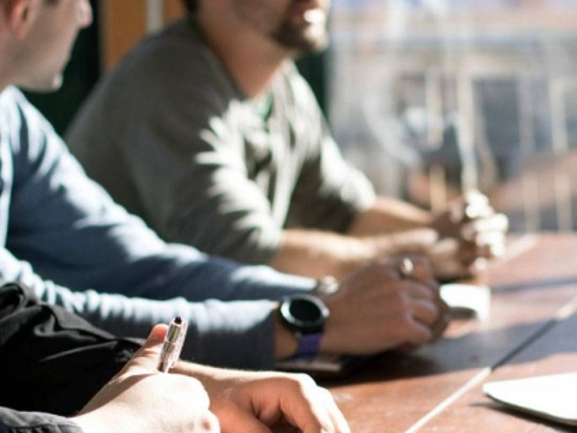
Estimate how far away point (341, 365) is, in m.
1.757
